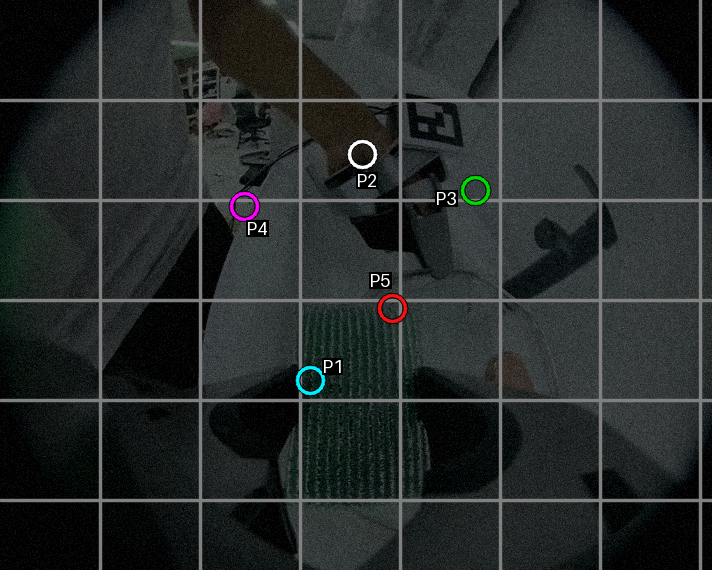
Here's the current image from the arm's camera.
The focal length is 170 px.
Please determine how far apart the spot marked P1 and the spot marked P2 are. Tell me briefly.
Around 179 mm.

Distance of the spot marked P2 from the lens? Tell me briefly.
About 130 mm.

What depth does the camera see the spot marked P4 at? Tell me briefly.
Somewhere near 1409 mm.

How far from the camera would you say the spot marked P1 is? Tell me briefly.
Looks like 79 mm.

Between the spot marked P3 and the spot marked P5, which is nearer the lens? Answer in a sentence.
Pretty sure it's the spot marked P5.

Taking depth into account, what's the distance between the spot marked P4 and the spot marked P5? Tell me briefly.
roughly 1926 mm

